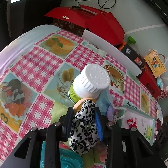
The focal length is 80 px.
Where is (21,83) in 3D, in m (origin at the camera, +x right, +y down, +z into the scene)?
(-0.159, -0.004, 0.154)

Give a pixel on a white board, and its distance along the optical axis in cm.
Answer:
[113, 52], 37.4 cm

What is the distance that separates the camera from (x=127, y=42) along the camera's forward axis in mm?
516

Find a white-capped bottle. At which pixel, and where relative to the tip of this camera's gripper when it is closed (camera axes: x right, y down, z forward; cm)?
[90,82], offset (1.2, -4.4, -1.4)

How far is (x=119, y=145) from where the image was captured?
4.5 cm

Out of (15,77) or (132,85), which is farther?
(132,85)

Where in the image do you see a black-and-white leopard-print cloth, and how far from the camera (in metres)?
(83, 129), 0.092 metres

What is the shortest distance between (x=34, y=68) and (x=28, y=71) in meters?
0.02

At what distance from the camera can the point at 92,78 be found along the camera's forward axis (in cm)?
11.8

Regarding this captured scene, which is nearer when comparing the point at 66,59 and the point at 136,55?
the point at 66,59

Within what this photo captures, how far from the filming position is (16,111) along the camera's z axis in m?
0.12

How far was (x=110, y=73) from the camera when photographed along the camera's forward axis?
0.962 feet

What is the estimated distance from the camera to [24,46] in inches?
7.82

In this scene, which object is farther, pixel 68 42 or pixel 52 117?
pixel 68 42

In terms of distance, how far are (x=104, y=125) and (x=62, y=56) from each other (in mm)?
231

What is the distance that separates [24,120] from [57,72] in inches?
6.04

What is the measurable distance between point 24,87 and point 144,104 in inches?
19.25

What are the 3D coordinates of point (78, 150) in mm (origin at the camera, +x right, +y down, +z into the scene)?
(-8, 94, 83)

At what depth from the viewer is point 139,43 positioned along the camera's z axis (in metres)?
0.49

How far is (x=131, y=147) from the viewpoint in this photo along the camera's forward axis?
44 mm
